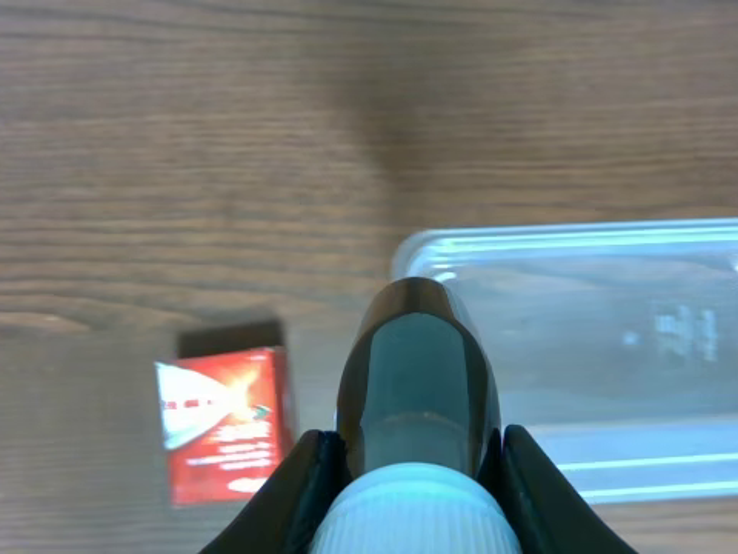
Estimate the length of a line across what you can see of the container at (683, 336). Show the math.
Physical span ≈ 18.7 cm
Opposite edges: (640, 223), (650, 499)
Span in the image = √((650 − 640)² + (499 − 223)²) = 276 px
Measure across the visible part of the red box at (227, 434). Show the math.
Physical span ≈ 8.4 cm
Opposite edges: (220, 355), (233, 499)
Span in the image = √((233 − 220)² + (499 − 355)²) = 145 px
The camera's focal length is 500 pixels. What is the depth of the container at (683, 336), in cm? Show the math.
Distance from the camera = focal length × physical span ÷ span in the image = 500 × 18.7 ÷ 276 = 33.9 cm
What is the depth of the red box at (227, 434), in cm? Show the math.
Distance from the camera = focal length × physical span ÷ span in the image = 500 × 8.4 ÷ 145 = 29.0 cm
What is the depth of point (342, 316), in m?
0.333
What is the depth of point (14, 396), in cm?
32.3
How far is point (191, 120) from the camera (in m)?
0.336
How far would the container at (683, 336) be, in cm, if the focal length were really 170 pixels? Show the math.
Distance from the camera = focal length × physical span ÷ span in the image = 170 × 18.7 ÷ 276 = 11.5 cm
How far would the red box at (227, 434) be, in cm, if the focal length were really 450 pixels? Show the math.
Distance from the camera = focal length × physical span ÷ span in the image = 450 × 8.4 ÷ 145 = 26.1 cm
